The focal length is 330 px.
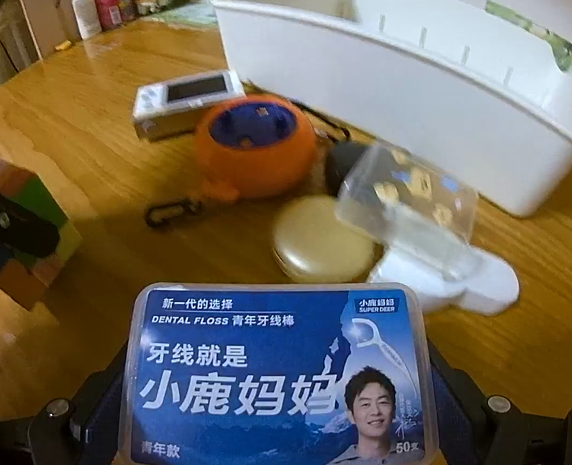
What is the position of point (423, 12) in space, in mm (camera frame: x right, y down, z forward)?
(171, -276, 321)

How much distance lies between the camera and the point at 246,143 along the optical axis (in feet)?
0.615

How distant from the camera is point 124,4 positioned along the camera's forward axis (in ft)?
1.494

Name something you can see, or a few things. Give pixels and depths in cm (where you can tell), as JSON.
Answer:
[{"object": "clear dental floss box", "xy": [275, 381]}, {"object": "round cream tin", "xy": [323, 241], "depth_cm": 16.8}, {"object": "long white bin", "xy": [409, 79], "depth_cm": 18.3}]

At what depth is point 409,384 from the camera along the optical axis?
83 millimetres

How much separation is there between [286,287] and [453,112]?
159 mm

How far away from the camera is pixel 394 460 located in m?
0.071

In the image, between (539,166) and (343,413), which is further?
(539,166)

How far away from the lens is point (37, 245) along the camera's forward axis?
4.87 inches

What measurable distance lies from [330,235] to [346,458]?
11.4cm

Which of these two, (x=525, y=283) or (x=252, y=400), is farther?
(x=525, y=283)

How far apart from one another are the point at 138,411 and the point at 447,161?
226 mm

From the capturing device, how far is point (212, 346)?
88 millimetres

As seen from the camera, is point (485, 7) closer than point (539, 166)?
No

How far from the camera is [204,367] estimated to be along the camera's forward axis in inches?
3.33

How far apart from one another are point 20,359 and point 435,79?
0.299 metres

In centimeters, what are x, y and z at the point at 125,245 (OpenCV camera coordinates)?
(-9.9, 0.8, 18.7)

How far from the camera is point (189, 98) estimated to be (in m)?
0.237
